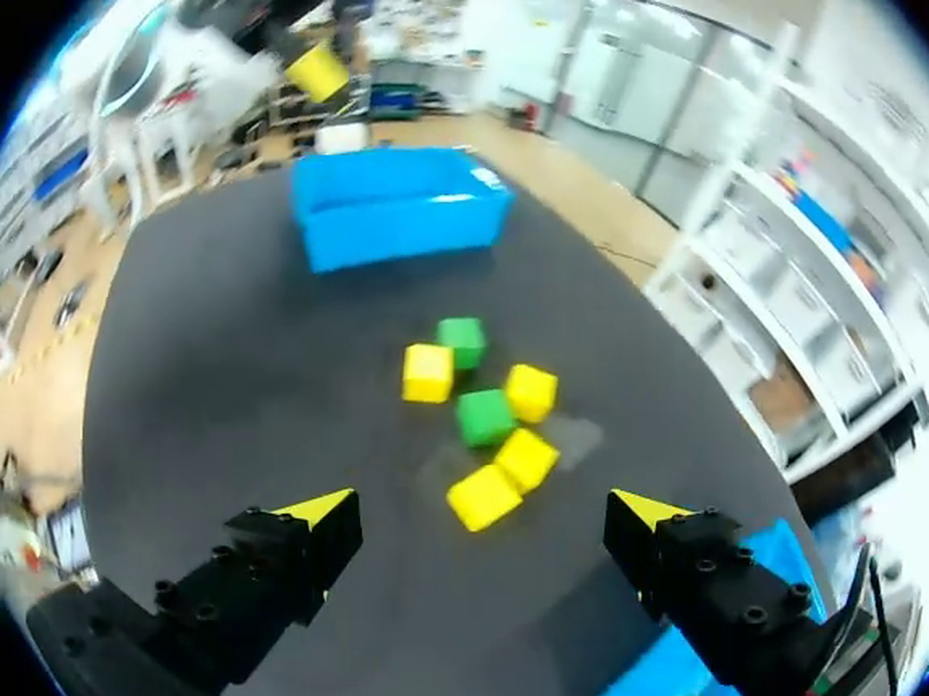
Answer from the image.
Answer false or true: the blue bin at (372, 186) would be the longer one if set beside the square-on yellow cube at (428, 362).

true

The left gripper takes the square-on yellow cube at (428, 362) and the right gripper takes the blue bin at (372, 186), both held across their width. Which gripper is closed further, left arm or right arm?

left arm

